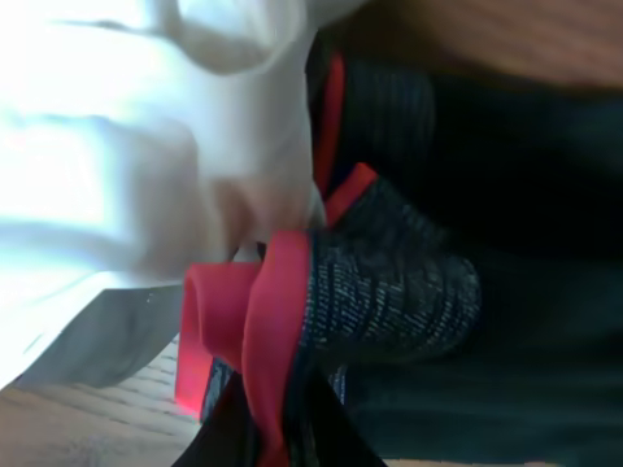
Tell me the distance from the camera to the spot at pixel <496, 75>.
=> The z-distance from the camera to the spot at pixel <496, 75> is 203 mm.
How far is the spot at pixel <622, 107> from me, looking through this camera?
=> Measured from the camera, the spot at pixel <622, 107> is 209 mm away.
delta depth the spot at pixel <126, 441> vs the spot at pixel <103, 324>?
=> Taking the spot at pixel <103, 324> as the reference, the spot at pixel <126, 441> is farther away by 60 mm.
